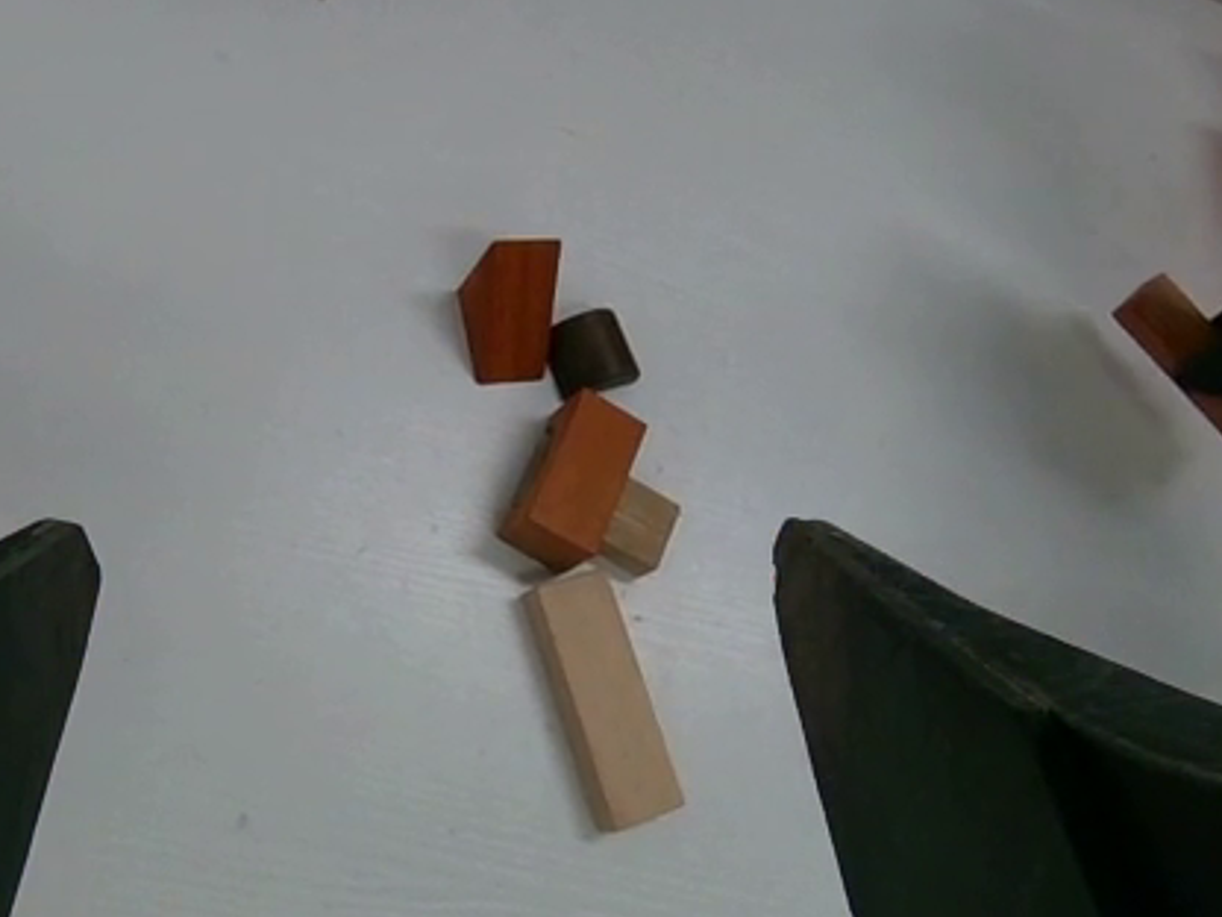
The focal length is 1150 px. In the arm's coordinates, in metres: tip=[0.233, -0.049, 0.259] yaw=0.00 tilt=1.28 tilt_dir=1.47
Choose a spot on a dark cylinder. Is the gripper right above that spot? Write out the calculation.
Dark cylinder: pixel (591, 357)
Spot straight below the gripper: (217, 742)
Error right in the picture: about 0.134 m
Error up in the picture: about 0.149 m
Picture right, in the arm's axes = (cos(yaw), sin(yaw)) = (cos(0.00), sin(0.00)) = (1.000, 0.000)
Picture up, in the arm's axes = (-sin(yaw), cos(yaw)) = (0.000, 1.000)
Move = error right * picture right + error up * picture up = 0.134 * (1.000, 0.000) + 0.149 * (0.000, 1.000) = (0.134, 0.149) m
Goal = tip + move = (0.233, -0.049) + (0.134, 0.149) = (0.367, 0.100) m
Length of the move = sqrt(0.134^2 + 0.149^2) = 0.200 m
Lined up (within 0.02 m)? 0.200 >= 0.02, so no
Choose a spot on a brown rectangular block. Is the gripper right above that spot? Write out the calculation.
Brown rectangular block: pixel (630, 783)
Spot straight below the gripper: (217, 742)
Error right in the picture: about 0.142 m
Error up in the picture: about -0.012 m
Picture right, in the arm's axes = (cos(yaw), sin(yaw)) = (cos(0.00), sin(0.00)) = (1.000, 0.000)
Picture up, in the arm's axes = (-sin(yaw), cos(yaw)) = (0.000, 1.000)
Move = error right * picture right + error up * picture up = 0.142 * (1.000, 0.000) + (-0.012) * (0.000, 1.000) = (0.142, -0.012) m
Goal = tip + move = (0.233, -0.049) + (0.142, -0.012) = (0.375, -0.061) m
Length of the move = sqrt(0.142^2 + (-0.012)^2) = 0.143 m
Lined up (within 0.02 m)? 0.143 >= 0.02, so no
